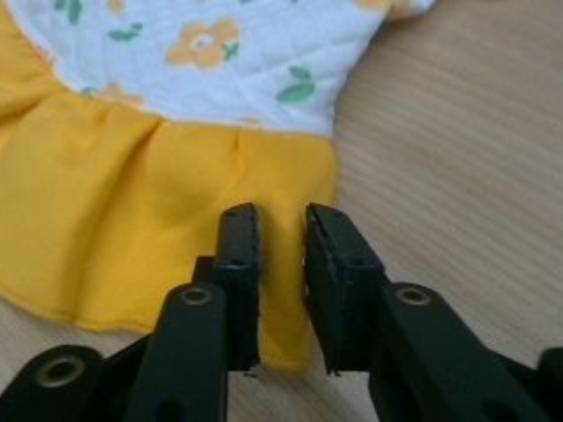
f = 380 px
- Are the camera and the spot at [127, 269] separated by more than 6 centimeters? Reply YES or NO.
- YES.
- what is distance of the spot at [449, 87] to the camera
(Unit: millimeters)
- 163 millimeters.
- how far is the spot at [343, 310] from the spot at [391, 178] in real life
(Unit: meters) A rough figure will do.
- 0.08 meters.
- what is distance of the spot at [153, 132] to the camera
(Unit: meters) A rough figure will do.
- 0.12 meters.
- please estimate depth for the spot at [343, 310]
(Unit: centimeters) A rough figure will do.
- 8 centimeters.
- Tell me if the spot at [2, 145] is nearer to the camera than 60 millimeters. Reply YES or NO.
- NO.
